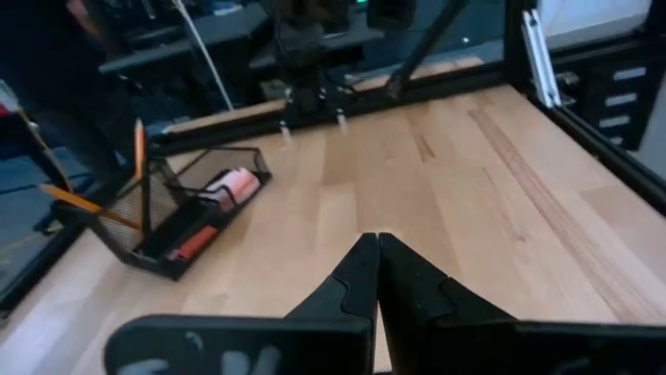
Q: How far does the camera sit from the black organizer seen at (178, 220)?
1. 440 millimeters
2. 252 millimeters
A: 1
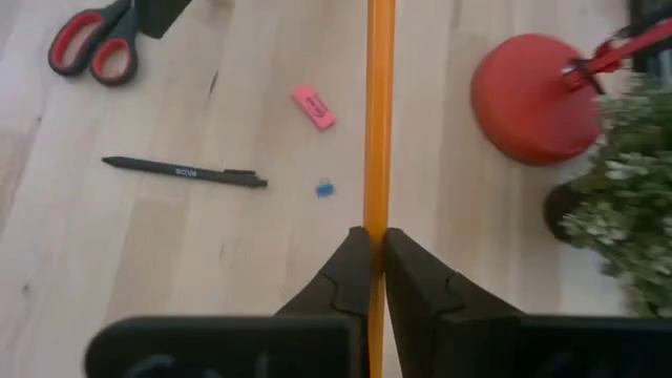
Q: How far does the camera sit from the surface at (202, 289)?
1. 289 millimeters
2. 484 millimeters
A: 1
